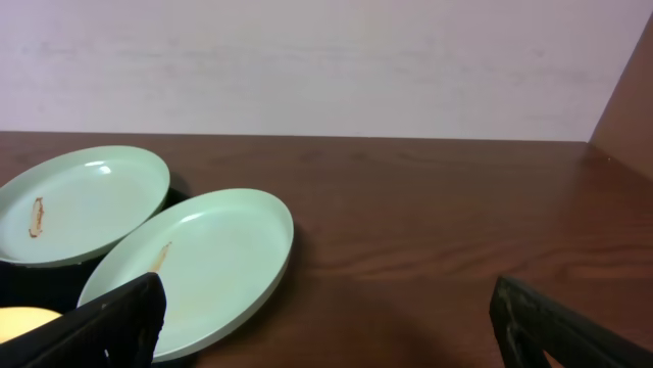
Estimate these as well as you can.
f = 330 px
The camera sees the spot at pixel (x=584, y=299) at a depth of 30.6 centimeters.
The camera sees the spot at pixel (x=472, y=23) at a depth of 52.8 centimeters.
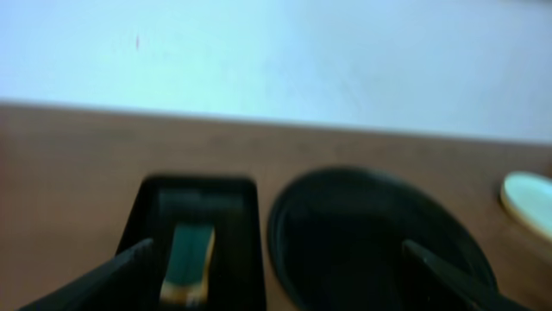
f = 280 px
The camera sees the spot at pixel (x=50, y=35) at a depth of 54.2 centimeters.
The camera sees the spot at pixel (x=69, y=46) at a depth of 55.6 centimeters.
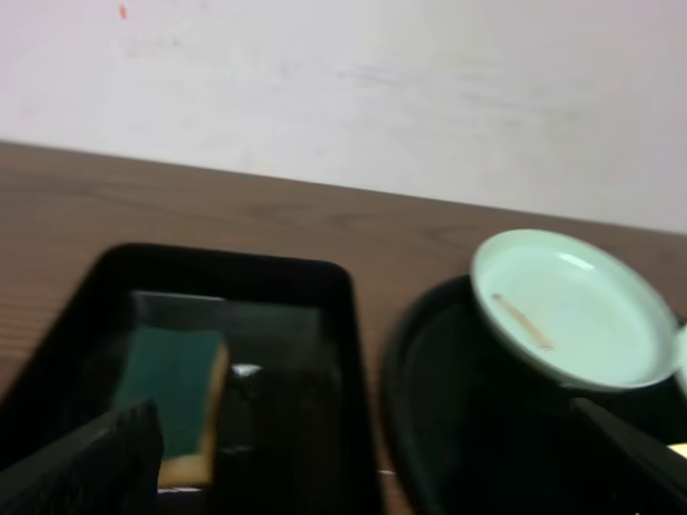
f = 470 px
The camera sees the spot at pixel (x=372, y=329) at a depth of 38.0 centimeters.
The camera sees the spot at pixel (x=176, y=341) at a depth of 29.3 centimeters.
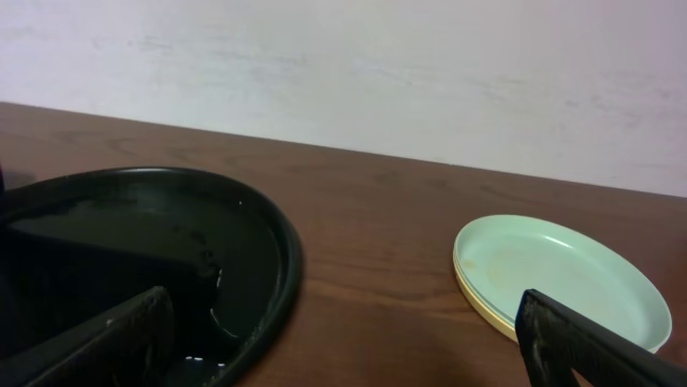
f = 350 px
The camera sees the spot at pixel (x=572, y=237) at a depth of 40.0 centimeters.
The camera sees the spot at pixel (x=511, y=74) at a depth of 51.8 centimeters.
